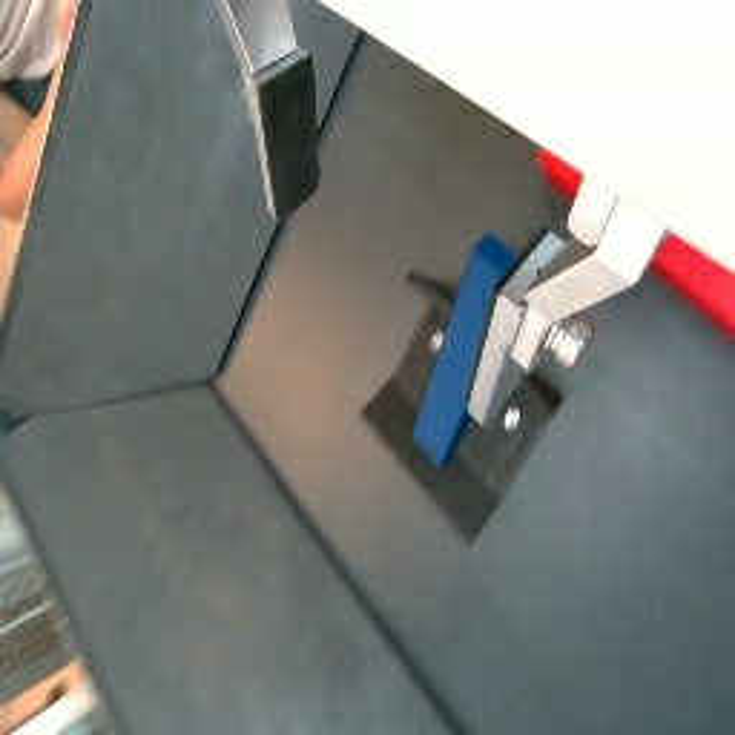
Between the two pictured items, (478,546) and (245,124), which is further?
(245,124)

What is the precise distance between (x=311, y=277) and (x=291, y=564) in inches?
8.34

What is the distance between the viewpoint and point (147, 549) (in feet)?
1.432

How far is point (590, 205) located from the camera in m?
0.094

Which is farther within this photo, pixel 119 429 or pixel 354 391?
pixel 119 429

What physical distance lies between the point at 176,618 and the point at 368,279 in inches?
11.63

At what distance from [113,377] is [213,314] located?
0.128m

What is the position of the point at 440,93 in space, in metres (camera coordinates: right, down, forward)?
(0.069, -0.174, 0.377)

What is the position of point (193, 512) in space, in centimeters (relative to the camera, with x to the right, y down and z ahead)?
(-16.8, 11.0, 45.2)

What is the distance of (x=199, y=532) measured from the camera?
0.444 meters

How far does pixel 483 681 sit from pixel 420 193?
31.8cm

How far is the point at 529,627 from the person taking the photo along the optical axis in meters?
0.356

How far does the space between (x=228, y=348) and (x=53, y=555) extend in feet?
0.745

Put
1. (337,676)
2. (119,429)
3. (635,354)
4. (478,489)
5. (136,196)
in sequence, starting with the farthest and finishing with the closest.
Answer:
(119,429) > (136,196) > (337,676) > (478,489) > (635,354)

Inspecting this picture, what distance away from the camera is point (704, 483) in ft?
0.981

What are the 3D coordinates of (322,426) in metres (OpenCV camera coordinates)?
(-0.036, 0.044, 0.445)

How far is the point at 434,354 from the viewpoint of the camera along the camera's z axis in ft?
1.246

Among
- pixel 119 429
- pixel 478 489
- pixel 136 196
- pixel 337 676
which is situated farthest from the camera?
pixel 119 429

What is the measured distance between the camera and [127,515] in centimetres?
45.0

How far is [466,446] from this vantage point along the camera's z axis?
0.370 meters

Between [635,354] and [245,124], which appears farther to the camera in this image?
[245,124]

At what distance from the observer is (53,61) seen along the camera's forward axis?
0.723 metres

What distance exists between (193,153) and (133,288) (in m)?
0.125
